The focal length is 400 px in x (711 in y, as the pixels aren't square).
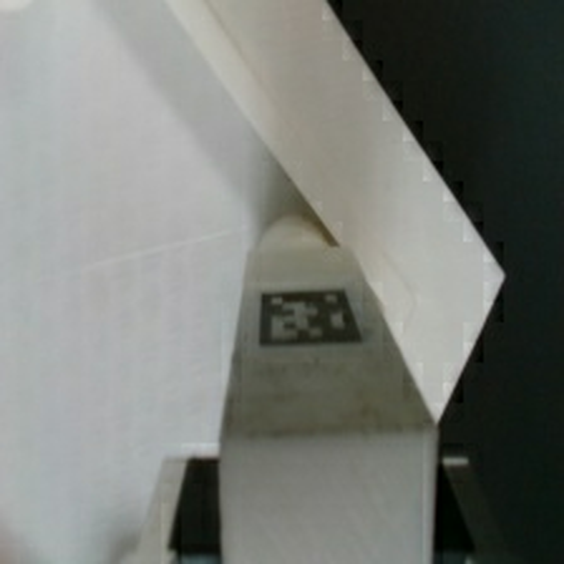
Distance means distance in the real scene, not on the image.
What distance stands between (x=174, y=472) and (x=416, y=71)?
0.11 m

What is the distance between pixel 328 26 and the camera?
10.7cm

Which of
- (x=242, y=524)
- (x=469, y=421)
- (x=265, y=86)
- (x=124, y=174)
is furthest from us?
(x=469, y=421)

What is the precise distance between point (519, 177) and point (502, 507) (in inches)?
3.01

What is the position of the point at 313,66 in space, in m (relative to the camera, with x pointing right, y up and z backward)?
(0.007, 0.032, -0.109)

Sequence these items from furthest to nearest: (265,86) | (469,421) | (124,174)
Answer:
(469,421) > (124,174) > (265,86)

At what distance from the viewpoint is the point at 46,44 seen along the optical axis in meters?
0.13

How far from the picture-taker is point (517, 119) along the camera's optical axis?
0.14 metres

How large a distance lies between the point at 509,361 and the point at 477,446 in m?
0.02

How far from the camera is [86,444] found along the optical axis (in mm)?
146

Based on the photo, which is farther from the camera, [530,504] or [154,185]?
[530,504]

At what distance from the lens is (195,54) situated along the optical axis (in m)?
0.13

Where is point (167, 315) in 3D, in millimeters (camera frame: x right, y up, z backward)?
(-42, -8, -142)

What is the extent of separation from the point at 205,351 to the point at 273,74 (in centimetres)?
6.4

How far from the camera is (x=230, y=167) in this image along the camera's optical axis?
5.36 inches

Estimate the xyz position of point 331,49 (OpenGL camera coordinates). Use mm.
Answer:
(12, 35, -108)

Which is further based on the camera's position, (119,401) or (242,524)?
(119,401)

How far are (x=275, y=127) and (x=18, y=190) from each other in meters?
0.09

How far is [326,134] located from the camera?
0.366 ft

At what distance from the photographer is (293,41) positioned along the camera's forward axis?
107 mm

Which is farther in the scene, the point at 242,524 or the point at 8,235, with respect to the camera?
the point at 8,235

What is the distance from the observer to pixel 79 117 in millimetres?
130
